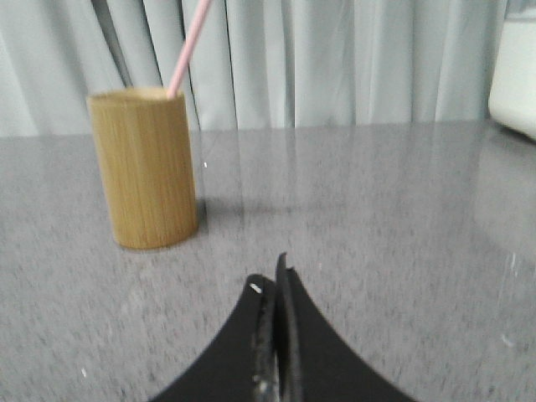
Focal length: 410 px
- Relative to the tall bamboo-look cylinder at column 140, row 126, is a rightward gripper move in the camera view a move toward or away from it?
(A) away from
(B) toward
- A
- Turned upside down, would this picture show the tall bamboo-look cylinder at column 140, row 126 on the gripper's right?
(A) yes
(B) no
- A
